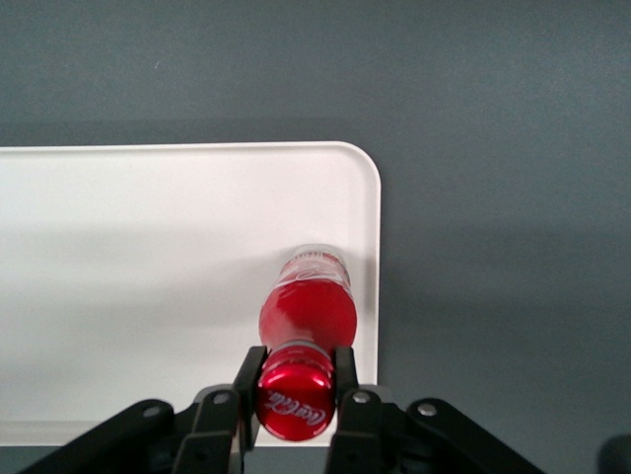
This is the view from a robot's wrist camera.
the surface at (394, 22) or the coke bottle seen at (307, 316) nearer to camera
The coke bottle seen at (307, 316) is nearer the lens.
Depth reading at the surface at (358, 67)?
It's about 26.7 cm away.
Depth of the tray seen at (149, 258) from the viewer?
I'd say 29.4 cm.
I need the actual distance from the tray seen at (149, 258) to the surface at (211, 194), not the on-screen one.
It comes to 7.2 cm.
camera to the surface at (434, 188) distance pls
It's about 28.9 cm away.
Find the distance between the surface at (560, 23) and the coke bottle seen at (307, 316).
roughly 27.5 cm
